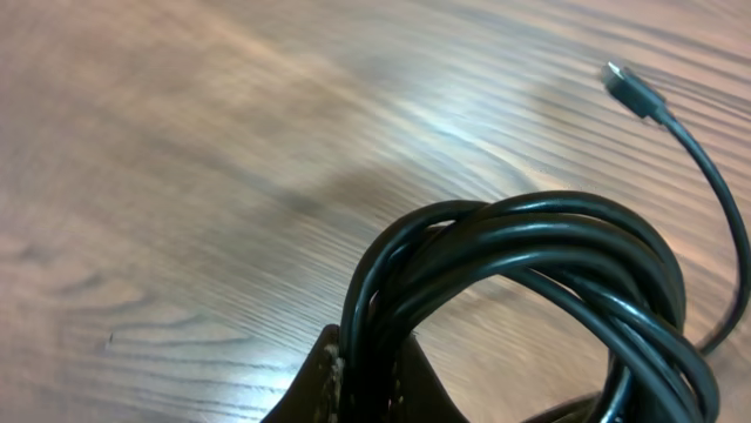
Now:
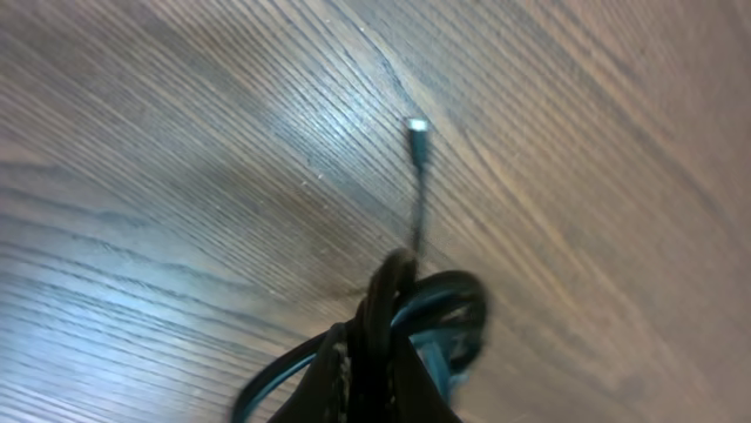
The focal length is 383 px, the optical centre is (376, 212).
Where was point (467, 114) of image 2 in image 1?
[610, 191]
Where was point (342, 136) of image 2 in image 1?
hidden
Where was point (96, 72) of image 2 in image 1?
[266, 254]
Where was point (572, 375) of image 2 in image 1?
out of view
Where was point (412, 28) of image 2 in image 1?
[529, 128]
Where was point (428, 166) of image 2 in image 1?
hidden
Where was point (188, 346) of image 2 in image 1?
out of view
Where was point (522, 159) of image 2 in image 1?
[691, 218]
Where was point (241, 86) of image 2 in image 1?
[380, 231]
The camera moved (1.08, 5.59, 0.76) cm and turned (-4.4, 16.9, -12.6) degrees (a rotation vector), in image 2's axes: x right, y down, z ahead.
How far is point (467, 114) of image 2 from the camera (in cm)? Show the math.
In image 1: (610, 191)
Lens distortion: small
With the camera's turn undone = (610, 191) rotated by (4.4, -16.9, 12.6) degrees = (478, 200)
Disparity in y = 200 - 114 = 86 px
Pixels from centre = 200 - 212 = -12 px
Depth = (focal length · move down - pixels from centre · move ahead) / disparity = (383 · 5.59 - (-12) · 0.76) / 86 = (2140.97 - (-9.12)) / 86 = 2150.09 / 86 = 25.0 cm
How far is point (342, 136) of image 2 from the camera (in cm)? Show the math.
In image 1: hidden, so can't triangulate
Depth ≈ 23.0 cm
